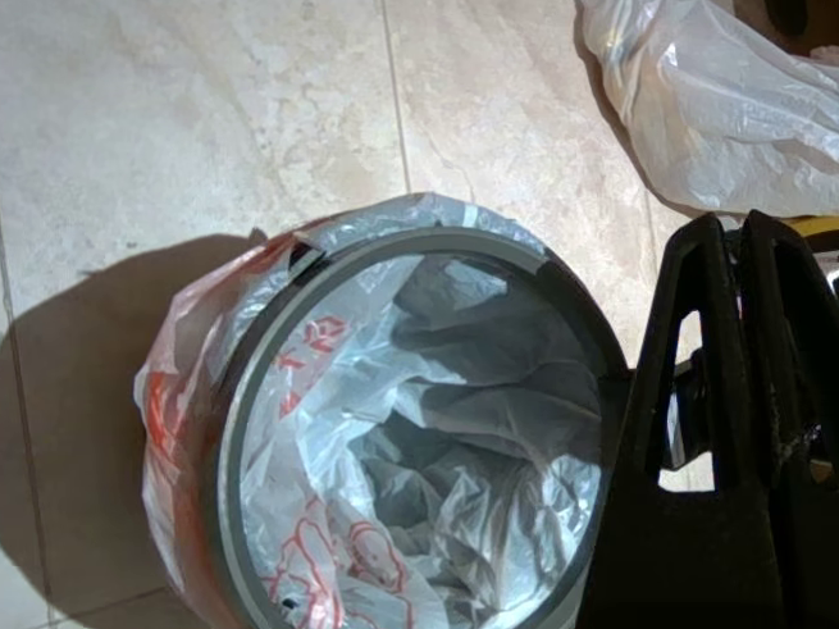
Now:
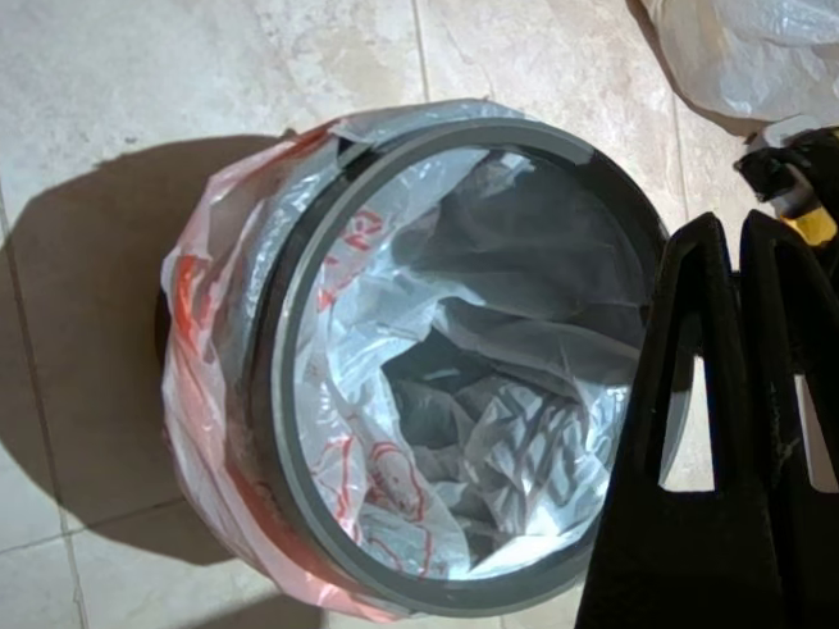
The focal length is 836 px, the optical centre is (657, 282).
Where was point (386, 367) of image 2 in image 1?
[353, 447]
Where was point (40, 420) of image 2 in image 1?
[34, 511]
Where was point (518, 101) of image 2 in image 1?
[496, 202]
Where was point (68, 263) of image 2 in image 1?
[68, 360]
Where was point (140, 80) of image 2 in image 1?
[142, 190]
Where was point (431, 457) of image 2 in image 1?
[404, 535]
